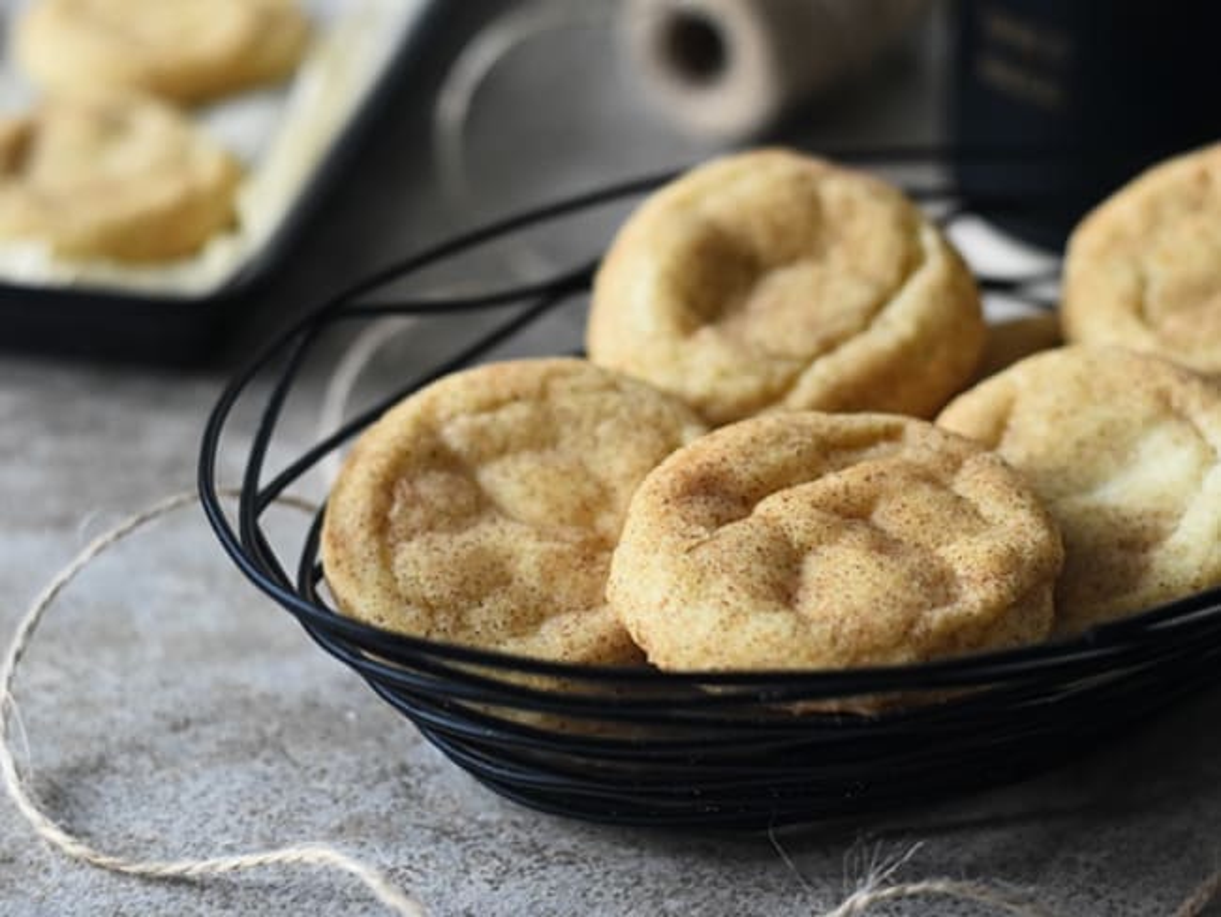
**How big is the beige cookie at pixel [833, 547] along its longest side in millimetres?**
73

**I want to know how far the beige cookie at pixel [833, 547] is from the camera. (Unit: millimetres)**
463

